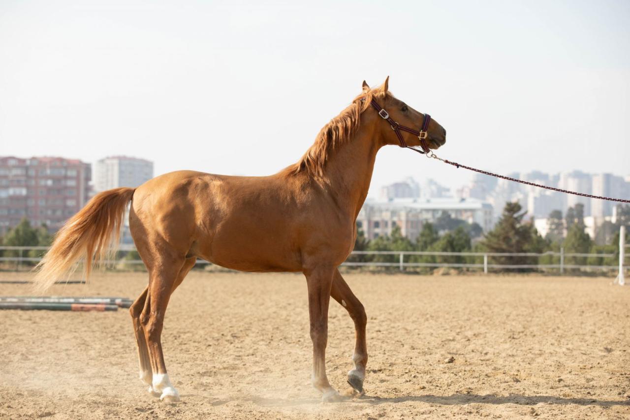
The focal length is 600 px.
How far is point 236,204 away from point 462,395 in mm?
2476

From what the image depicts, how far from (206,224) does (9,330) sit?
515 cm

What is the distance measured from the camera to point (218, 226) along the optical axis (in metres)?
5.02

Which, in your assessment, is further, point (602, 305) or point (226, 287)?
point (226, 287)

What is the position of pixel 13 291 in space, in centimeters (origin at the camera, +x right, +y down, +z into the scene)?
(-768, 208, 1538)

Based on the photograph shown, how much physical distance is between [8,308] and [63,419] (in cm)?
675

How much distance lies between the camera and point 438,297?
14359 mm

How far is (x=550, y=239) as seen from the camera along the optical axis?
34312 millimetres

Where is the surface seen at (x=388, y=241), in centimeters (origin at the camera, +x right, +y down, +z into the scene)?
(387, 167, 3200)

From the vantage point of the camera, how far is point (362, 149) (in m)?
5.27

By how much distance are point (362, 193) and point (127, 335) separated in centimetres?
471

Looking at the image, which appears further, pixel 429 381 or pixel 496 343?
pixel 496 343

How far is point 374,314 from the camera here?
1089cm

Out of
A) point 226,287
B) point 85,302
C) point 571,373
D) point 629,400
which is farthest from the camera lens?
point 226,287

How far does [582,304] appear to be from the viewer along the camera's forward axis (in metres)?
12.5

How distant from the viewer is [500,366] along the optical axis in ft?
20.6

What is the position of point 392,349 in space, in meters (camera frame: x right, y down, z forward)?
(0.93, 1.68, 7.30)

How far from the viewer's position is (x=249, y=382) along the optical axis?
5.66m

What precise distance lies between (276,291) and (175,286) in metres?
10.9

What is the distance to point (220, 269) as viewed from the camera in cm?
2747

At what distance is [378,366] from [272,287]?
11286 mm

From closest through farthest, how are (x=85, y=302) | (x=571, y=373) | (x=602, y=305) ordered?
(x=571, y=373) < (x=85, y=302) < (x=602, y=305)

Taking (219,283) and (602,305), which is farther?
(219,283)
